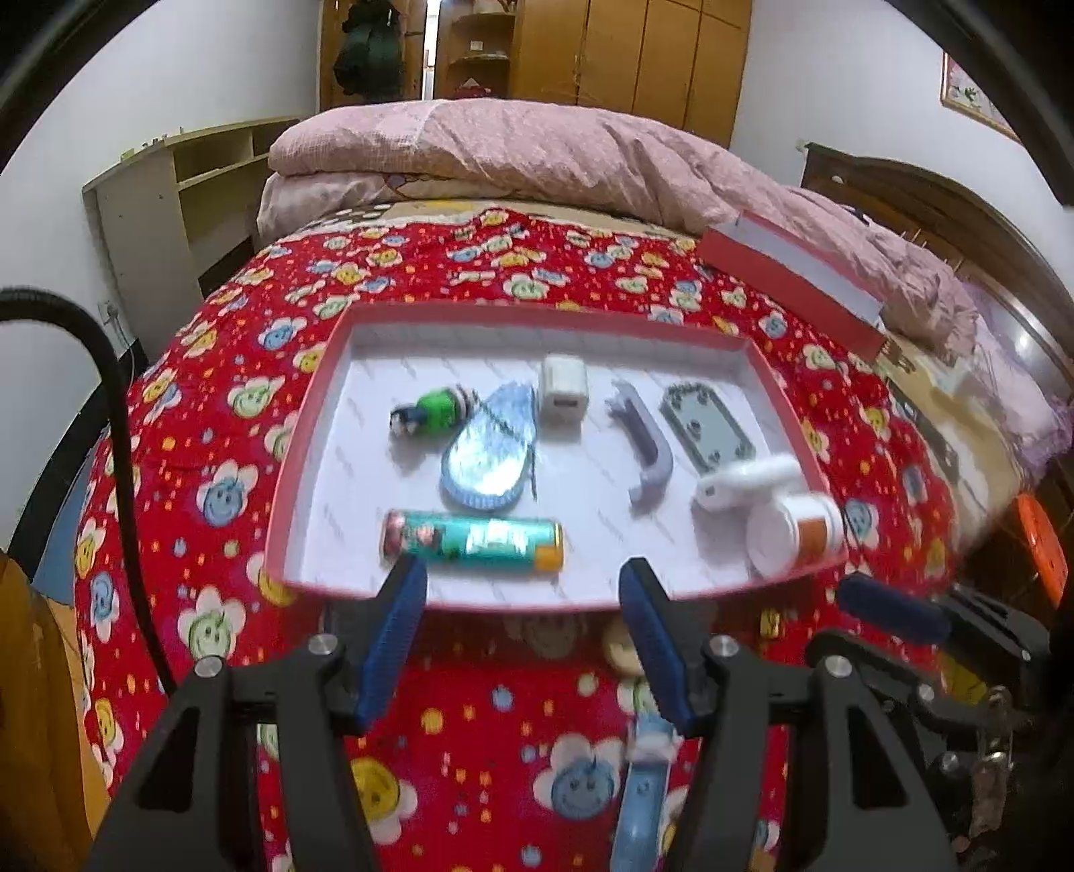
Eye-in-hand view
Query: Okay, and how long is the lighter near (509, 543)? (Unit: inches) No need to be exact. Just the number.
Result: 3
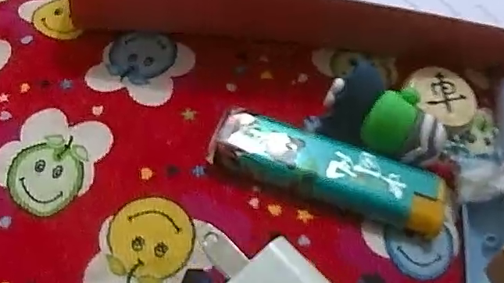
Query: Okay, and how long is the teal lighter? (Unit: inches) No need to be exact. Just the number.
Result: 3
